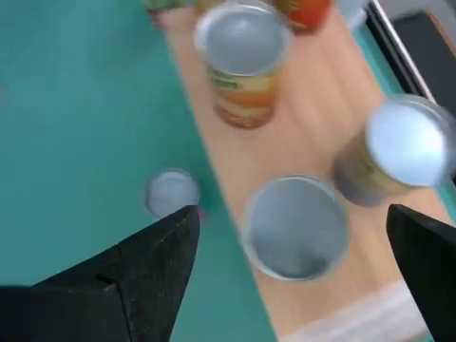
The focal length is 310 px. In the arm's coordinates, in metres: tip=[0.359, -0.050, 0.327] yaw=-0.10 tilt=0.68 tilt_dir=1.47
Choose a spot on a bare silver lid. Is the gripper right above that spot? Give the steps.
Bare silver lid: pixel (413, 134)
Spot straight below the gripper: (279, 259)
Error right in the image ≈ 0.090 m
Error up in the image ≈ 0.077 m
Image right, in the arm's axes = (cos(yaw), sin(yaw)) = (cos(-0.10), sin(-0.10)) = (0.995, -0.100)
Image up, in the arm's axes = (-sin(yaw), cos(yaw)) = (0.100, 0.995)
Move = error right * image right + error up * image up = 0.090 * (0.995, -0.100) + 0.077 * (0.100, 0.995) = (0.097, 0.068) m
New position = tip + move = (0.359, -0.050) + (0.097, 0.068) = (0.456, 0.018) m
Distance to move = sqrt(0.097^2 + 0.068^2) = 0.118 m
Lined up (within 0.02 m)? 0.118 >= 0.02, so no
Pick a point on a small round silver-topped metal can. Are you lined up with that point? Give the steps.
Small round silver-topped metal can: pixel (173, 190)
Spot straight below the gripper: (279, 259)
Error right in the image ≈ -0.127 m
Error up in the image ≈ 0.073 m
Image right, in the arm's axes = (cos(yaw), sin(yaw)) = (cos(-0.10), sin(-0.10)) = (0.995, -0.100)
Image up, in the arm's axes = (-sin(yaw), cos(yaw)) = (0.100, 0.995)
Move = error right * image right + error up * image up = -0.127 * (0.995, -0.100) + 0.073 * (0.100, 0.995) = (-0.119, 0.085) m
New position = tip + move = (0.359, -0.050) + (-0.119, 0.085) = (0.240, 0.035) m
Distance to move = sqrt((-0.119)^2 + 0.085^2) = 0.146 m
Lined up (within 0.02 m)? 0.146 >= 0.02, so no
